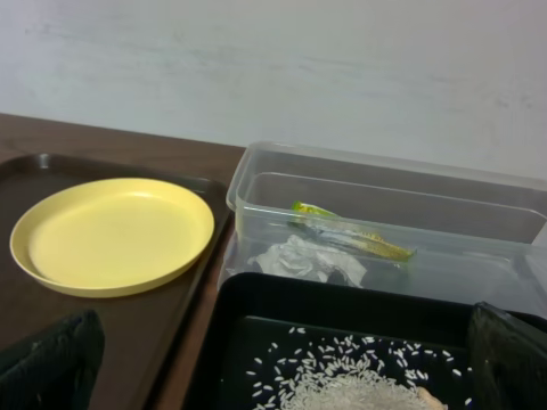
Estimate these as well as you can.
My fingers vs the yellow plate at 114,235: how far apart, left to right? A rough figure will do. 7 in left
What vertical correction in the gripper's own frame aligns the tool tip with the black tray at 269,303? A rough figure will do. 5 in down
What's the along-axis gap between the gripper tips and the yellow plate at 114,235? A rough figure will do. 10 in
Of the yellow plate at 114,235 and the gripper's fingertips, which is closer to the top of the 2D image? the yellow plate at 114,235
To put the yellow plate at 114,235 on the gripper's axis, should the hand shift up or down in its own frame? down
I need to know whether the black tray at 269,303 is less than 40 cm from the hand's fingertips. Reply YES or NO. YES
